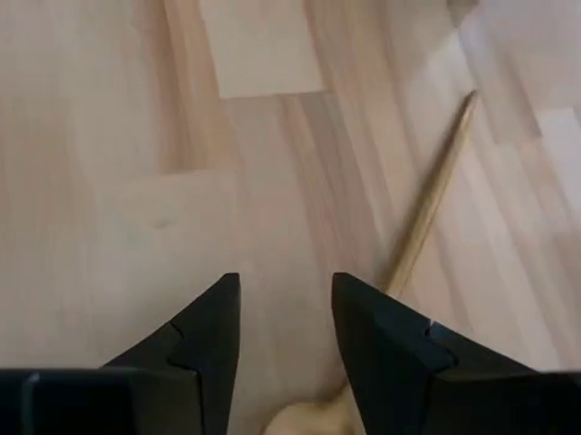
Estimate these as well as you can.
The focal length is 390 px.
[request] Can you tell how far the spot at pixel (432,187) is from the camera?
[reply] about 15.5 centimetres
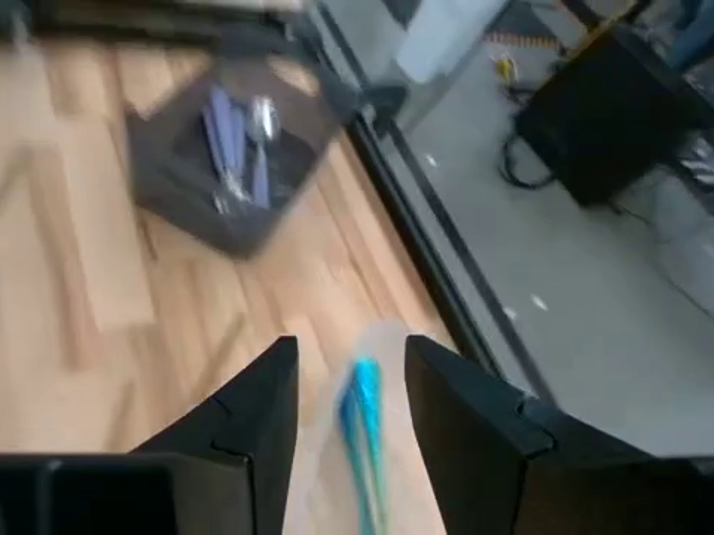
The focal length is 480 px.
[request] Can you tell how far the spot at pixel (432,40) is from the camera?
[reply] about 215.2 centimetres
